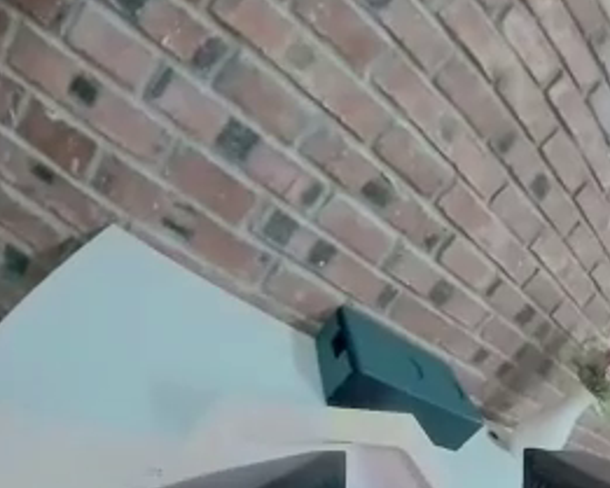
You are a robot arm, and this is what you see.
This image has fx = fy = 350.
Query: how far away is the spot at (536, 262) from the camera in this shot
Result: 53.7 centimetres
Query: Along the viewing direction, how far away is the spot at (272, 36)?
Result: 40.3 centimetres
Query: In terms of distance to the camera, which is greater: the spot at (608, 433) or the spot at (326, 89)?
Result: The spot at (608, 433)
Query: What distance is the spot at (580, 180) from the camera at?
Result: 48.2 centimetres
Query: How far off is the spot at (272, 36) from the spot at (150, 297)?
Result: 31.7 centimetres
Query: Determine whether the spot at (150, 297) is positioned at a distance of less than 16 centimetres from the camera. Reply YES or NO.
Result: NO
